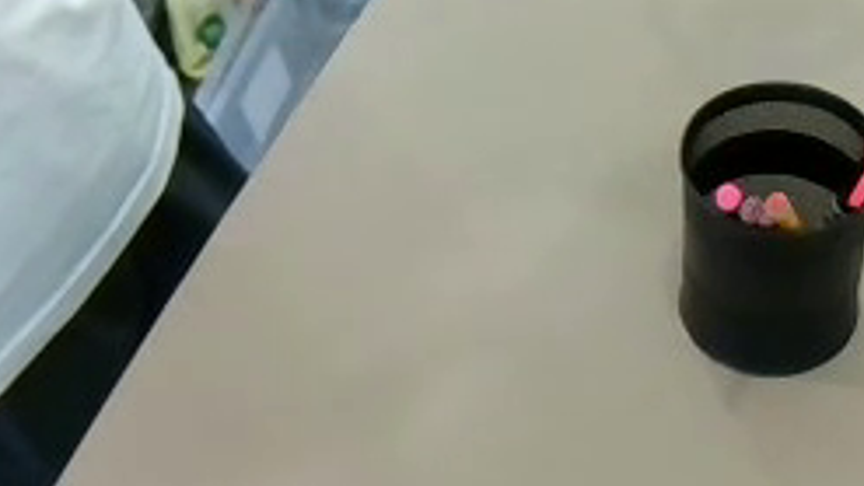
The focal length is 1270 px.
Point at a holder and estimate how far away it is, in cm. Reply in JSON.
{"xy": [774, 243], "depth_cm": 48.2}
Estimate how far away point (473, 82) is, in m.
0.68
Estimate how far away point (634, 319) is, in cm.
58.0
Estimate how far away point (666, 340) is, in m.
0.57
